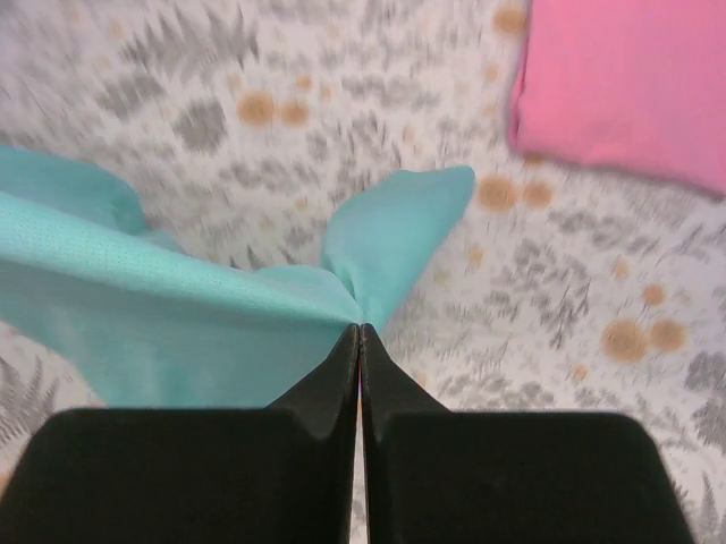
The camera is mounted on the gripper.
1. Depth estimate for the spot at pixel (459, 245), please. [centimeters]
About 43.0 cm from the camera.
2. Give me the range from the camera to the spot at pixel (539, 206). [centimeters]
Around 43.6 cm.
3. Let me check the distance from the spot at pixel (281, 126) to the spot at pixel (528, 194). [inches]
Around 10.2 in.
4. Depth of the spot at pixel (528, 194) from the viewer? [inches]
Roughly 17.3 in.
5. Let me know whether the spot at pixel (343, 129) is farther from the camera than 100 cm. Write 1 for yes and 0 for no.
0
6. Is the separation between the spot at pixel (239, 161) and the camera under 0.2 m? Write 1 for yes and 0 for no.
0
